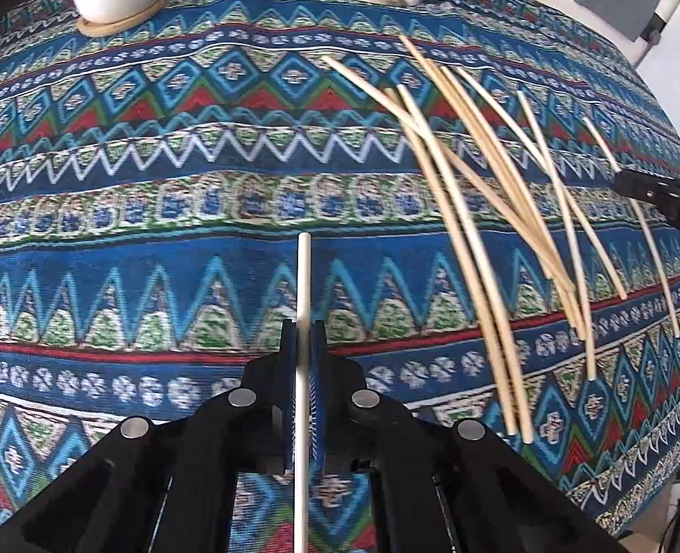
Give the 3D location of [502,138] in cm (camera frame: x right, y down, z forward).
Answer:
(10.6, -8.4, 19.0)

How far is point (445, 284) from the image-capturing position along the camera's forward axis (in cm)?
15.0

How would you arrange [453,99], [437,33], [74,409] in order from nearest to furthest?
[74,409] → [453,99] → [437,33]

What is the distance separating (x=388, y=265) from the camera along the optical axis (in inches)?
5.82

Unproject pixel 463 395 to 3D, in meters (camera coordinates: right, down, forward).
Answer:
(0.054, 0.051, 0.136)

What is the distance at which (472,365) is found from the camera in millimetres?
140

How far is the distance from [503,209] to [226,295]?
138mm

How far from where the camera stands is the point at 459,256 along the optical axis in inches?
6.08

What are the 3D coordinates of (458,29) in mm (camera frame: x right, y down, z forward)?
(110, -206, 227)

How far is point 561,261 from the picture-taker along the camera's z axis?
16.7 centimetres

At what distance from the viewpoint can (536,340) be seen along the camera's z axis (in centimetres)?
14.9

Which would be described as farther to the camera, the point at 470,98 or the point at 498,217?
the point at 470,98

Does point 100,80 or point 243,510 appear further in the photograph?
point 100,80

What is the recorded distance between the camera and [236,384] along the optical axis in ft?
0.398

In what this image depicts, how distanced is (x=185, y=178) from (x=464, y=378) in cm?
15.4

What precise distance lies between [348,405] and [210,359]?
65 millimetres

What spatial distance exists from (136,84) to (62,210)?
92mm

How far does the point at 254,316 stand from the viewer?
131mm

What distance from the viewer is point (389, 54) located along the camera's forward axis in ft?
0.655

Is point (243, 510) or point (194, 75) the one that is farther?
point (194, 75)

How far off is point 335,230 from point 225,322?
0.061 metres

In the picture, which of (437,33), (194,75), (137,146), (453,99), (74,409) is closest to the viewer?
(74,409)

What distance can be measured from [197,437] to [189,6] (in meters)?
0.292
